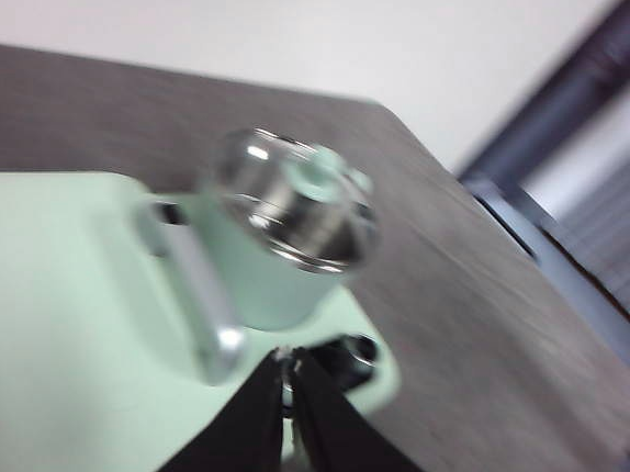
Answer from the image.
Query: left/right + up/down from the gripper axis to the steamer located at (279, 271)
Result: It's 0.3 inches to the left and 3.0 inches down in the gripper's frame.
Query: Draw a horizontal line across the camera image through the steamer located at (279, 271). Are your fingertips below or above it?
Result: In the camera image, the fingertips are below the steamer located at (279, 271).
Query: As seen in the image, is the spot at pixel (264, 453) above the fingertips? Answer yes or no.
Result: No.
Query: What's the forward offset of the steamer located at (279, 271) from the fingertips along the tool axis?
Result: 9.2 inches from the fingertips.
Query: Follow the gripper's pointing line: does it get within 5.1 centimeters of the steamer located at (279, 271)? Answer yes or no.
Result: No
